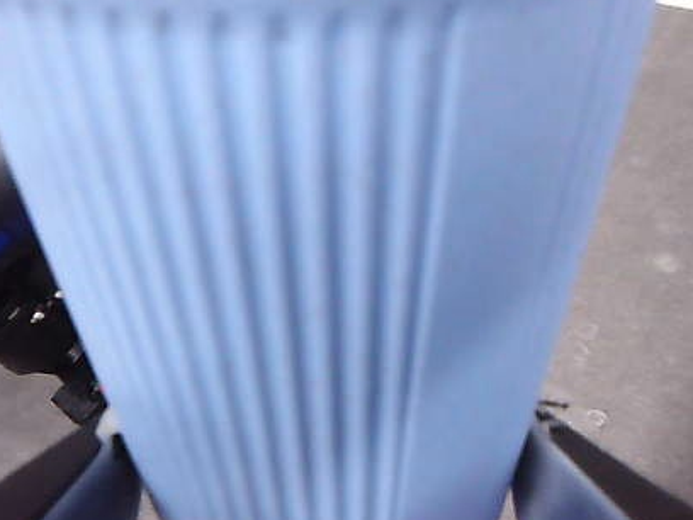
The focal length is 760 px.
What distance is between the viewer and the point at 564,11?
0.184 feet

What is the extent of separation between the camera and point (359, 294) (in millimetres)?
68

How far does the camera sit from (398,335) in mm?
72

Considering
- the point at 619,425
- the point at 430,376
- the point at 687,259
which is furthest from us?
the point at 687,259

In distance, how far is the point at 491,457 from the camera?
9.6 cm

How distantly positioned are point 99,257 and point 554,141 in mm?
41

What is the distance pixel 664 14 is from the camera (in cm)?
74.7

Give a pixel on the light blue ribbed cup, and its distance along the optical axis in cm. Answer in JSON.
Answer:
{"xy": [316, 257], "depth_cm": 6.5}

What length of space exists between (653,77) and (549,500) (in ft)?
2.107

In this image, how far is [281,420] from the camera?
0.078m

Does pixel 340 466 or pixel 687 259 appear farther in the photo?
pixel 687 259

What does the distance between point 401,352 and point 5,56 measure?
43 mm

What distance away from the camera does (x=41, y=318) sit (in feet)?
1.191

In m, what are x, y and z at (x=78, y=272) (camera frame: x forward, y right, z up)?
(0.073, -0.026, -0.001)

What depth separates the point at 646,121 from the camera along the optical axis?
634 millimetres

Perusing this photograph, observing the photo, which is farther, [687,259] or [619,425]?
[687,259]

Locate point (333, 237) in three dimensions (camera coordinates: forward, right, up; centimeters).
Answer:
(6.3, -0.1, 0.2)

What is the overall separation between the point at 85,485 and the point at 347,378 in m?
0.046
